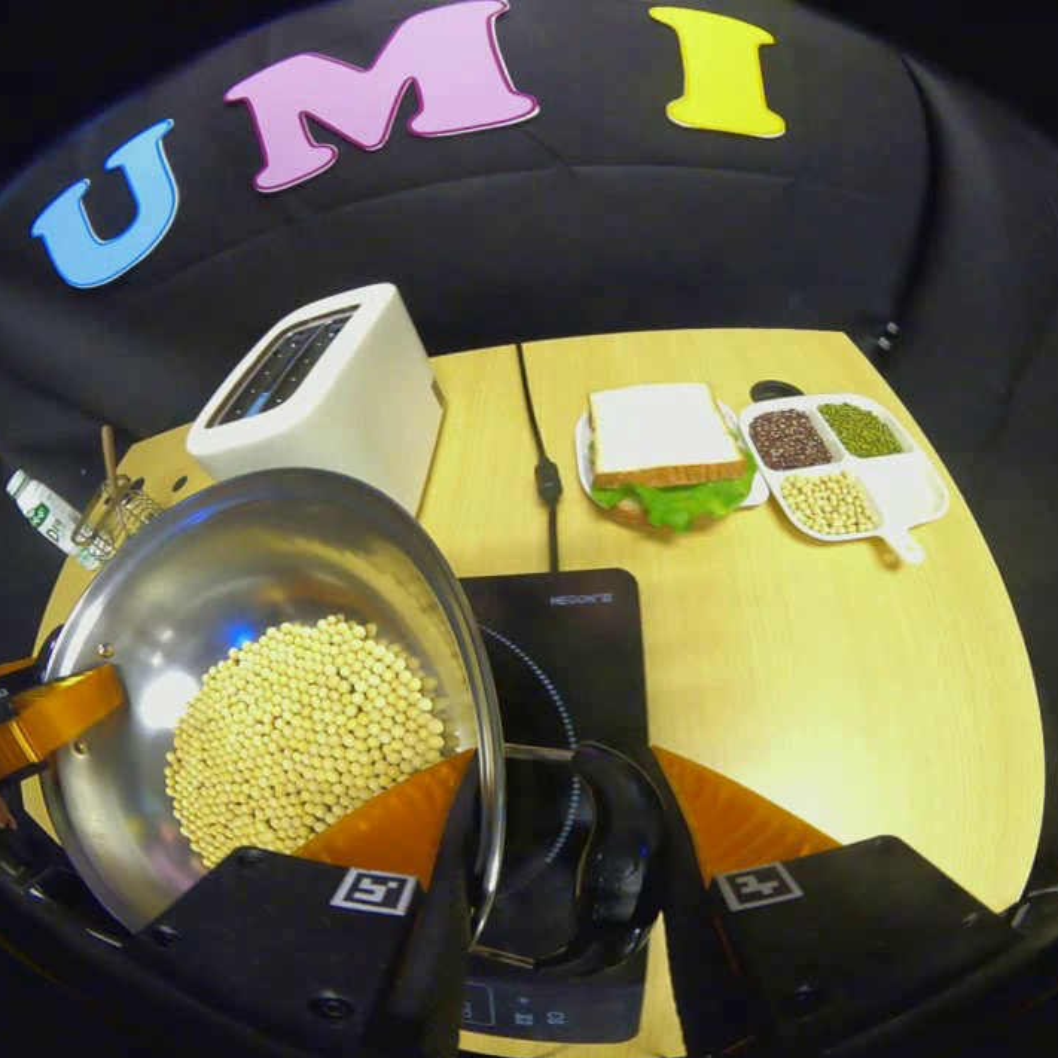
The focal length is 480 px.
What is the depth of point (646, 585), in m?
0.306
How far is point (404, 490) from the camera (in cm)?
35.6
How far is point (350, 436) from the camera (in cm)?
27.8
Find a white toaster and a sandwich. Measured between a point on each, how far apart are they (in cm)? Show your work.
White toaster: pixel (328, 404), depth ≈ 25.1 cm
Sandwich: pixel (671, 463), depth ≈ 29.6 cm
Offset across the image ≈ 21.3 cm
Depth offset = 29.6 - 25.1 = 4.5 cm
Total distance = sqrt(offset across the image^2 + depth offset^2) = sqrt(21.3^2 + 4.5^2) = 21.8 cm
